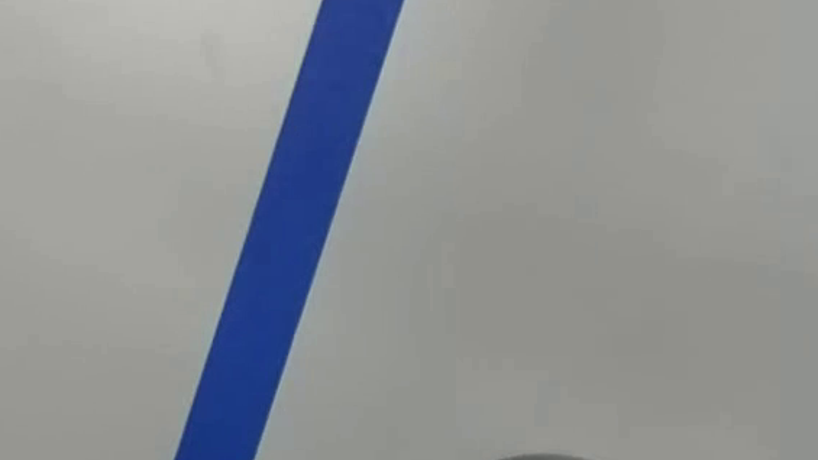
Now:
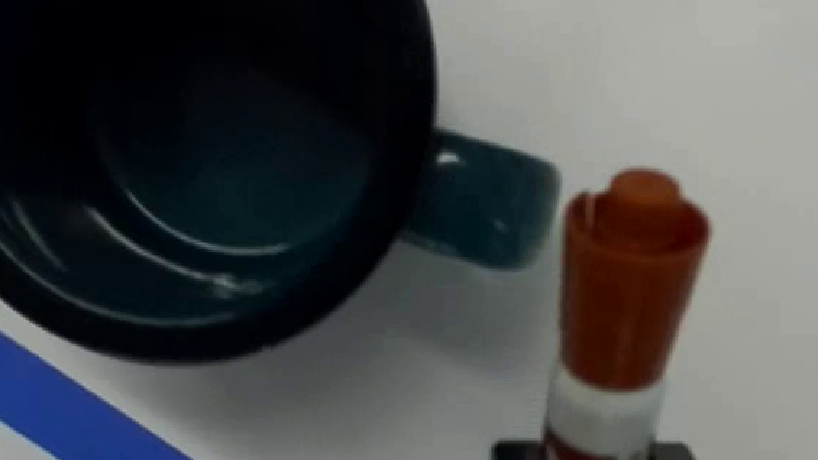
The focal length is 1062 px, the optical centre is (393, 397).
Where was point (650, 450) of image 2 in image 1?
on the gripper
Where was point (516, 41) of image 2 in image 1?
out of view
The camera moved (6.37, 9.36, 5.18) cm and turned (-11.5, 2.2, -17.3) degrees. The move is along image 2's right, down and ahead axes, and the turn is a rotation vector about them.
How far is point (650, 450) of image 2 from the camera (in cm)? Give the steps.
Same point in image 1: it moves with the camera, so can't triangulate
Depth ~ 16.3 cm
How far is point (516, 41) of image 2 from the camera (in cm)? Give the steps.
Same point in image 1: out of view, so can't triangulate
Depth ~ 28.2 cm
